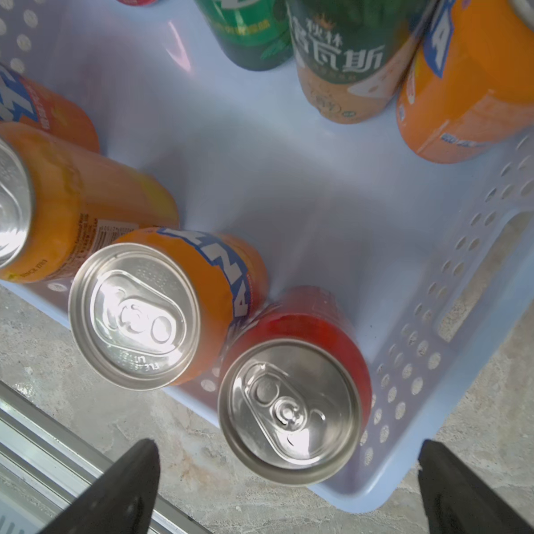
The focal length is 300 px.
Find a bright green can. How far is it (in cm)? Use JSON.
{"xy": [248, 25], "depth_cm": 15.6}
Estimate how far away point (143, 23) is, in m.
0.212
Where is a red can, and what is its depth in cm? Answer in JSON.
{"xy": [296, 382], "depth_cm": 10.0}
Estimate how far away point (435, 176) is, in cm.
19.8
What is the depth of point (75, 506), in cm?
6.5
